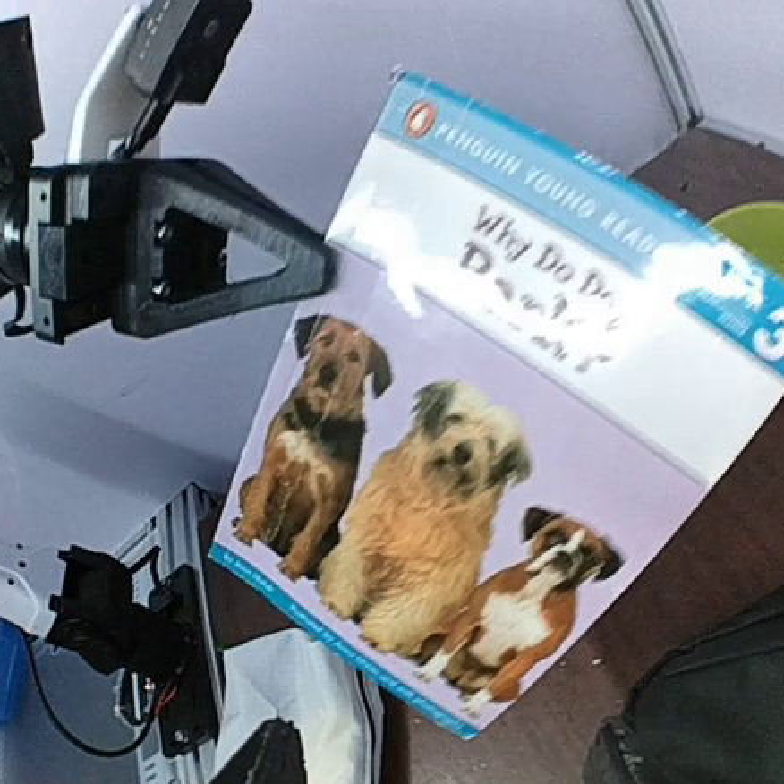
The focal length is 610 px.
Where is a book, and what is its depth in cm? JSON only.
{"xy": [512, 482], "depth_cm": 20.3}
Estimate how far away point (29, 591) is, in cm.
39.0
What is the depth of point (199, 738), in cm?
44.3
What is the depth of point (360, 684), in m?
0.380
